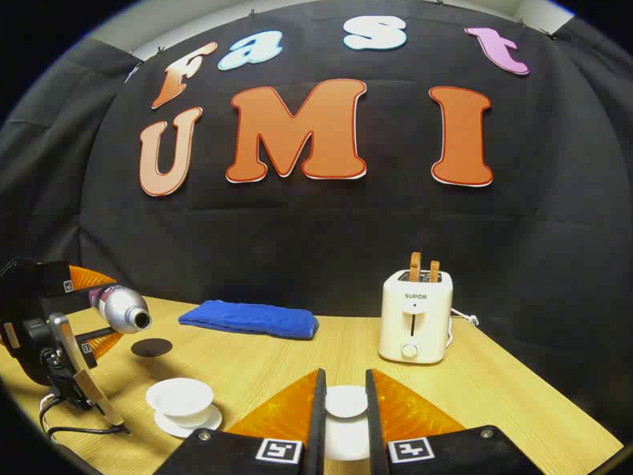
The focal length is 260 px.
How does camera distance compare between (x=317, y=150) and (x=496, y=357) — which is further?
(x=317, y=150)

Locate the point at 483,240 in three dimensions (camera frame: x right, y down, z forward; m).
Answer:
(0.408, 0.001, 0.536)

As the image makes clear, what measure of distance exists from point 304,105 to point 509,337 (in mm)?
925

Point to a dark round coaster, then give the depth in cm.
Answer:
(152,347), 43.1 cm

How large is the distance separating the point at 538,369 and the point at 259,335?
2.781ft

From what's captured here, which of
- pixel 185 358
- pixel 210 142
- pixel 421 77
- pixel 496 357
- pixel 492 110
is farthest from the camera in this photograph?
pixel 210 142

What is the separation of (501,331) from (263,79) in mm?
1097

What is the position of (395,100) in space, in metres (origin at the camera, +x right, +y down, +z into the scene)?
(0.187, -0.399, 0.548)

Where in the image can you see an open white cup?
(181, 395)

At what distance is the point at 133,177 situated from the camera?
2.742ft

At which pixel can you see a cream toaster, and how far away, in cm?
[416, 318], 38.2 cm

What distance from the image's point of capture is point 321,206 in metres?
0.643

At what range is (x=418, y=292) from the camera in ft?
1.252

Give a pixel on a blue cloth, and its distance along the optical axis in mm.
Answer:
(250, 320), 602 mm

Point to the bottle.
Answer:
(120,308)

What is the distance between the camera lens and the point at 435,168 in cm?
54.3

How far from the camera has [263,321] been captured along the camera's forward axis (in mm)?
601

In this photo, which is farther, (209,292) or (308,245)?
(209,292)

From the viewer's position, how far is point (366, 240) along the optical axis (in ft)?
2.052

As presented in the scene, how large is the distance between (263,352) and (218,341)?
4.84 inches

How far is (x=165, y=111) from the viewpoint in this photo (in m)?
0.777

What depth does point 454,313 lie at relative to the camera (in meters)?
0.595

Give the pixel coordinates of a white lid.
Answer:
[346,402]
